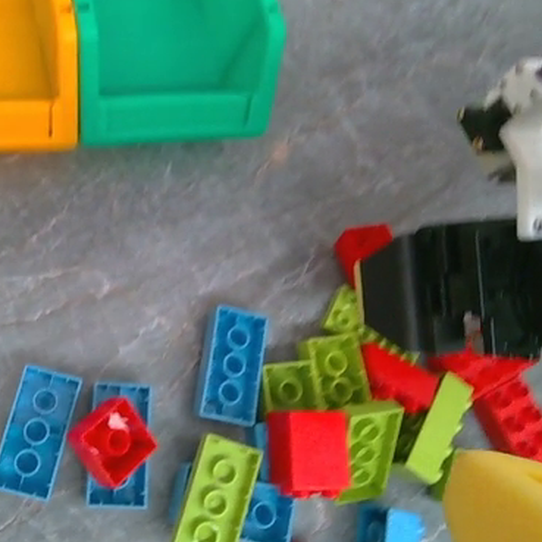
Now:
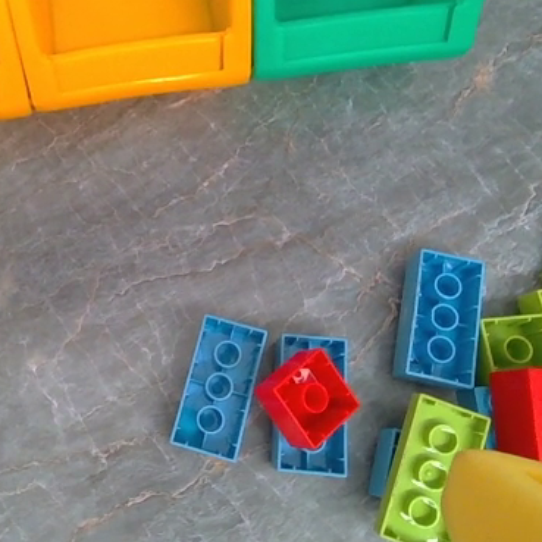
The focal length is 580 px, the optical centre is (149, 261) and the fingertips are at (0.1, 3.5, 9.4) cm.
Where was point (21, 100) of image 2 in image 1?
out of view
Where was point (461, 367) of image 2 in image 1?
[246, 407]
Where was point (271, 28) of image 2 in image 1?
[95, 103]
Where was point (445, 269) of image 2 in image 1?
[237, 322]
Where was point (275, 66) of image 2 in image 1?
[99, 136]
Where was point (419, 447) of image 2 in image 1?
[205, 480]
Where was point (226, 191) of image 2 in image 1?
[54, 245]
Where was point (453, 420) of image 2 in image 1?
[233, 455]
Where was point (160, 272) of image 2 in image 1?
out of view
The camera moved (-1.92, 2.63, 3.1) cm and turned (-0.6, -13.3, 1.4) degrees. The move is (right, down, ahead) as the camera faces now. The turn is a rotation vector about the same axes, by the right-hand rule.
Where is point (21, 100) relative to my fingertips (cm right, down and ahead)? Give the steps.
Same point in image 1: out of view, so can't triangulate
Depth by eye: about 31.0 cm
Right of the camera = (x - centre x) * depth / focal length = (21 - 149) * 31.0 / 580 = -6.8 cm
Down from the camera = (y - centre y) * depth / focal length = (100 - 261) * 31.0 / 580 = -8.6 cm
From the fingertips = (right, down, depth) - fingertips = (-6.8, -8.6, 31.0) - (0.1, 3.5, 9.4) = (-6.9, -12.1, 21.6) cm
Would the fingertips close on that exact spot? no
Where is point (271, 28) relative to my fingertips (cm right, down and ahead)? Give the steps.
Same point in image 1: (95, 103)
Lens distortion: small
With the camera's turn undone = (95, 103) rotated by (0.6, 13.3, -1.4) degrees = (226, 95)
Parallax in y = 95 - 28 = 67 px
Pixels from centre = 95 - 261 = -166 px
Depth = (focal length * move down - pixels from centre * move ahead) / parallax = (580 * 2.63 - (-166) * 3.1) / 67 = (1525.4 - (-514.6)) / 67 = 2040 / 67 = 30.4 cm
Right of the camera = (x - centre x) * depth / focal length = (271 - 149) * 30.4 / 580 = 6.4 cm
Down from the camera = (y - centre y) * depth / focal length = (28 - 261) * 30.4 / 580 = -12.2 cm
From the fingertips = (right, down, depth) - fingertips = (6.4, -12.2, 30.4) - (0.1, 3.5, 9.4) = (6.3, -15.7, 21.0) cm
Would the fingertips close on that exact spot? no
